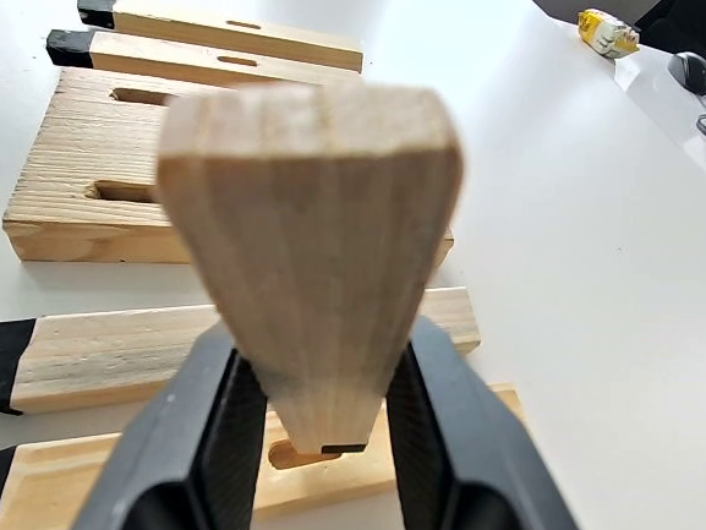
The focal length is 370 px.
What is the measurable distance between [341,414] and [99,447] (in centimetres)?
9.7

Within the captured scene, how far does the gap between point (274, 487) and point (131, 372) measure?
69mm

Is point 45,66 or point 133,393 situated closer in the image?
point 133,393

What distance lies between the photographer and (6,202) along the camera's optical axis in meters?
0.189

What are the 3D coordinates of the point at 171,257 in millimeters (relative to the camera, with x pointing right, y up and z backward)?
(-94, 4, -190)

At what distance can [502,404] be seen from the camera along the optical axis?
0.061 metres

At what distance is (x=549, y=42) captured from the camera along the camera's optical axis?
597 mm

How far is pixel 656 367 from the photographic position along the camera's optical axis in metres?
0.239

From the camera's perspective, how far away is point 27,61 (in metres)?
0.258

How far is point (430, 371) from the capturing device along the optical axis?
66 millimetres

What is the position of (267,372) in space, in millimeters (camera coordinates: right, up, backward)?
(-16, -20, -69)

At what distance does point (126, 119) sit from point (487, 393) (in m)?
0.238

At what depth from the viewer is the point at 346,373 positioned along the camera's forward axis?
6.9 cm

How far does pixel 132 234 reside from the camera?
0.577 feet

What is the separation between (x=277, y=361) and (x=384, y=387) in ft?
0.077

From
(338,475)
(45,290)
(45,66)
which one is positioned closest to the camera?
(338,475)

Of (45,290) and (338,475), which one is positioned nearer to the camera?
(338,475)

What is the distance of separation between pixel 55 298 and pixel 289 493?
0.138 meters

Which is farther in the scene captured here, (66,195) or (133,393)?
(66,195)

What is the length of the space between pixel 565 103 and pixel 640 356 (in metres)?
0.342

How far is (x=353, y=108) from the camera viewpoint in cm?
4.7

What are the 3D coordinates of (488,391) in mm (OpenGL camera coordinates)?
(23, -22, -63)

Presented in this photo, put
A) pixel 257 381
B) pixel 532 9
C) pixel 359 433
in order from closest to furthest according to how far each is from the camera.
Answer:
pixel 257 381 < pixel 359 433 < pixel 532 9
